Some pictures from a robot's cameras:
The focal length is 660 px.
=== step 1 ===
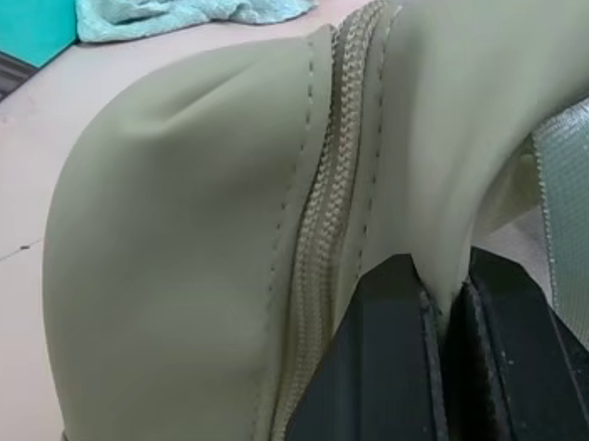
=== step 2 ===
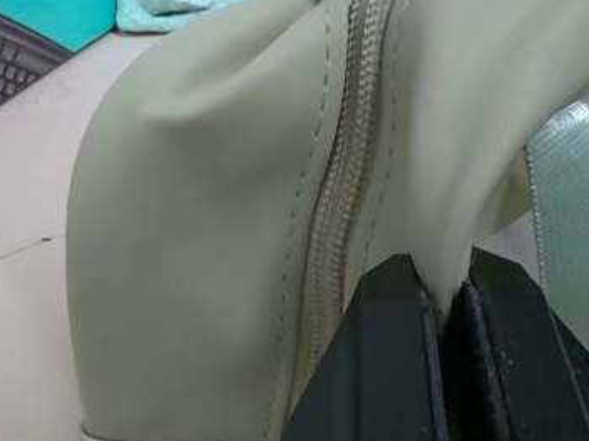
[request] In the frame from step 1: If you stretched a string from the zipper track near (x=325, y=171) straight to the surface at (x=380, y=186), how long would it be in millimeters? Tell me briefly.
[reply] Around 9mm, point to point.
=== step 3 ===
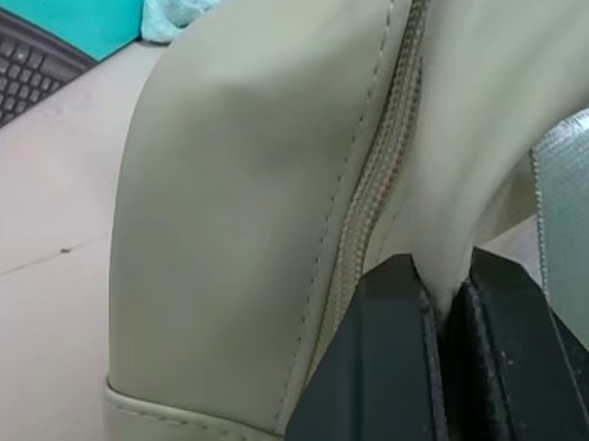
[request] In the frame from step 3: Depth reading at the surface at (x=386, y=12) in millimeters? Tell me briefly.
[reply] Looks like 102mm.
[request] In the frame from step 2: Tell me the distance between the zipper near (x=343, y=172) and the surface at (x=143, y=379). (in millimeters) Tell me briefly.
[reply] That's roughly 54mm.
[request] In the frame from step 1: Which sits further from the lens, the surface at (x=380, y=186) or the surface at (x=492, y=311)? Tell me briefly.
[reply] It would be the surface at (x=380, y=186).
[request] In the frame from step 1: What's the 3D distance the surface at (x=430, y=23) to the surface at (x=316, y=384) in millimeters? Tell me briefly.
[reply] About 60mm apart.
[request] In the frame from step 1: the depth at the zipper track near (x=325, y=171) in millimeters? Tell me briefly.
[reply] Somewhere near 106mm.
